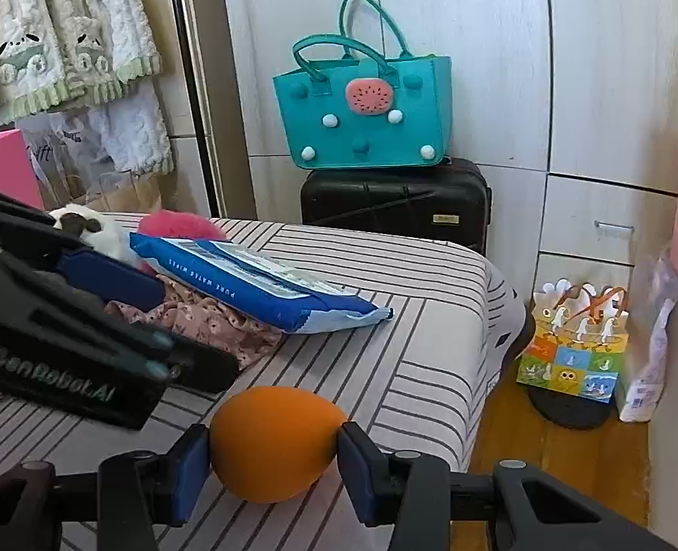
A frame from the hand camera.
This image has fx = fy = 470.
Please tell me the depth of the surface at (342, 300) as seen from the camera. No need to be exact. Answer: Approximately 0.23 meters.
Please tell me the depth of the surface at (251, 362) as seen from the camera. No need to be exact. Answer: Approximately 0.23 meters.
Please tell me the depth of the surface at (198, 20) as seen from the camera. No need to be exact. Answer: Approximately 1.12 meters.
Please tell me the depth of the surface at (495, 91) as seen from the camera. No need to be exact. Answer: Approximately 0.91 meters.
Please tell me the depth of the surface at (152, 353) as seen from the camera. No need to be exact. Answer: Approximately 0.12 meters.
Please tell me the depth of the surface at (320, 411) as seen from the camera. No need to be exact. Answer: Approximately 0.14 meters.
